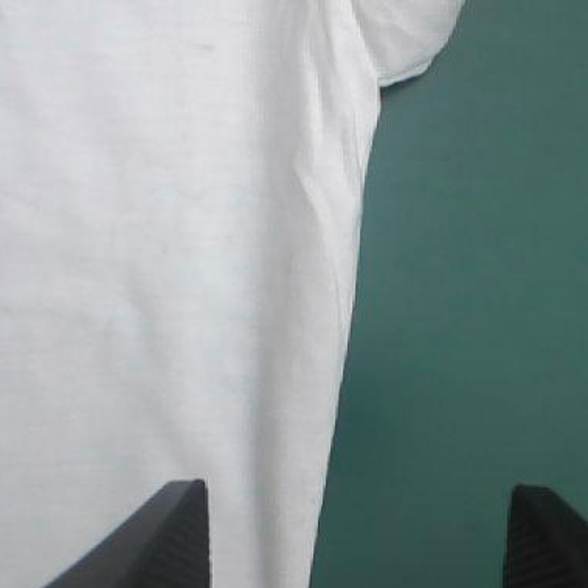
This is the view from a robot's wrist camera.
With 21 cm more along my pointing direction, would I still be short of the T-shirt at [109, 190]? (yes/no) No.
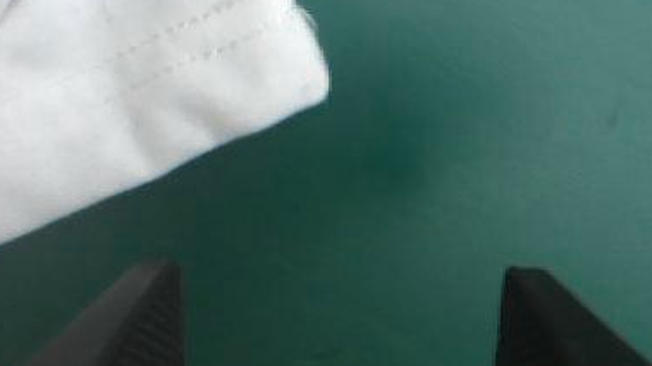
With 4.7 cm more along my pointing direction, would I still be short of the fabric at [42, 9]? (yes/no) No.
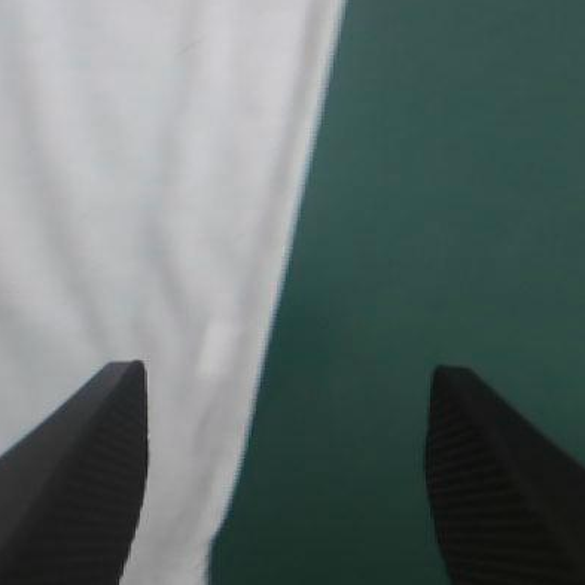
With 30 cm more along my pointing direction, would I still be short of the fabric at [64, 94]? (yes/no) No.
